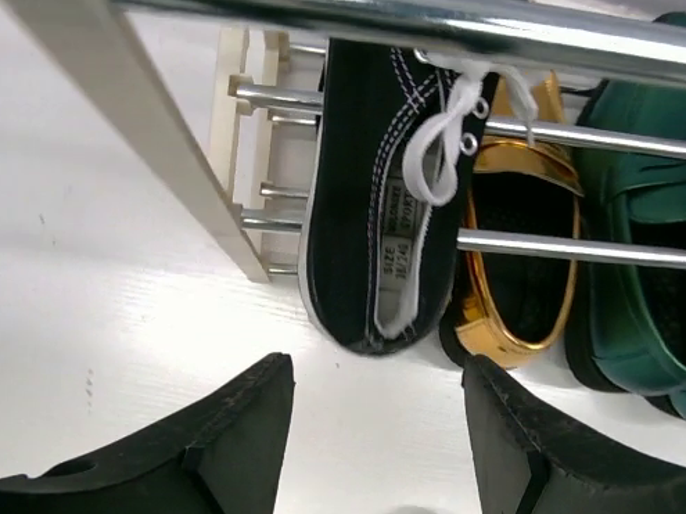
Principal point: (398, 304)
Determine the 3D coordinates of the black sneaker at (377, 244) in the camera frame, defined as x right, y up, z forward, and express them in cm.
(-0.7, 2.1, 18.7)

